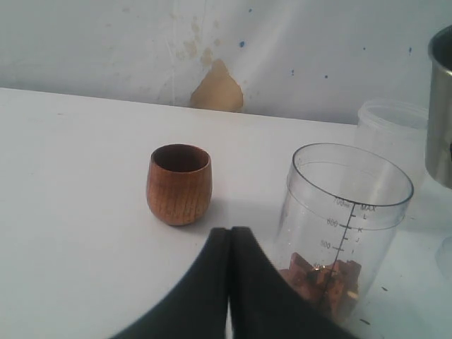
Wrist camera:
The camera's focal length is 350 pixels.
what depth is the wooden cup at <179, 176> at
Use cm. Around 34.2 centimetres
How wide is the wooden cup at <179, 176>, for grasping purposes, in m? Around 0.068 metres
